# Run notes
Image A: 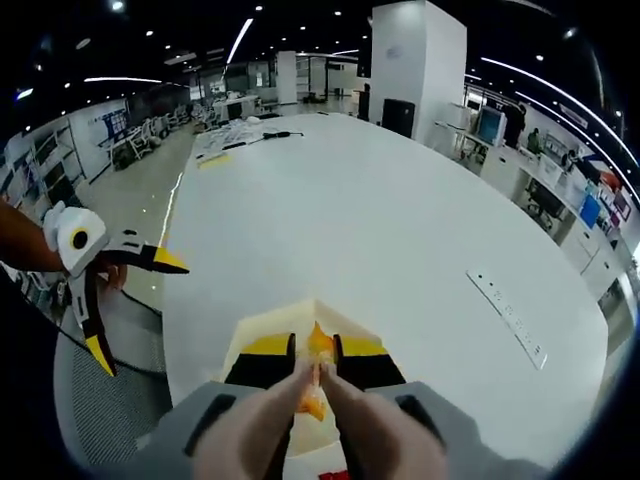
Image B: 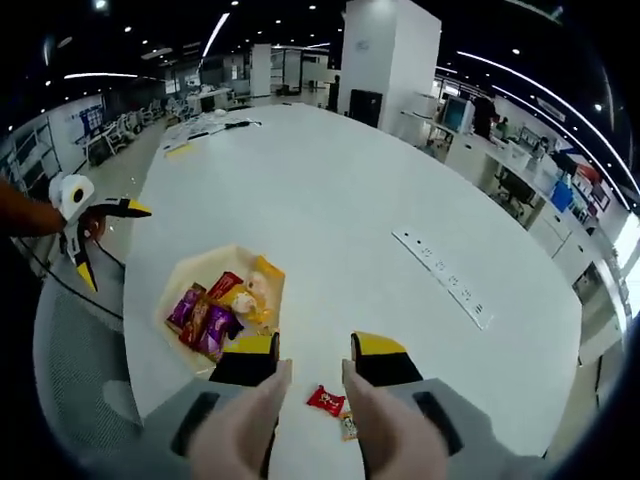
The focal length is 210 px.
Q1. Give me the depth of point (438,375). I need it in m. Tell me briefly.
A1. 0.23 metres.

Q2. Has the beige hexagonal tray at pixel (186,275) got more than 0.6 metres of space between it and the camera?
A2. Nope.

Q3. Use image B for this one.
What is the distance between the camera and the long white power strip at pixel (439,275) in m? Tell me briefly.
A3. Approximately 0.36 metres.

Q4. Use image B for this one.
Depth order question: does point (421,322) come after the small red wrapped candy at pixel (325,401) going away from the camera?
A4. Yep.

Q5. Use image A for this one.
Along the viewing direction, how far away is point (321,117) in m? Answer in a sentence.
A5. It's 1.38 metres away.

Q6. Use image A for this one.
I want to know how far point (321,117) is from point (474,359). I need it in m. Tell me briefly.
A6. Roughly 1.62 metres.

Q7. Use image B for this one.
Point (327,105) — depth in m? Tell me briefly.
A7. Looks like 3.24 metres.

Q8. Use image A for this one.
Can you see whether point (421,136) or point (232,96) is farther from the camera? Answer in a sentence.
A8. Point (232,96) sits farther back.

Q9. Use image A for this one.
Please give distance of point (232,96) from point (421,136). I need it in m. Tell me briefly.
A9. roughly 4.76 metres

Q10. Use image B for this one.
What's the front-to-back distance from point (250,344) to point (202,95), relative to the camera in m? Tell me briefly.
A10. Approximately 3.45 metres.

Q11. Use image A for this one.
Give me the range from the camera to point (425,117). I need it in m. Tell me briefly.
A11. Somewhere near 2.10 metres.

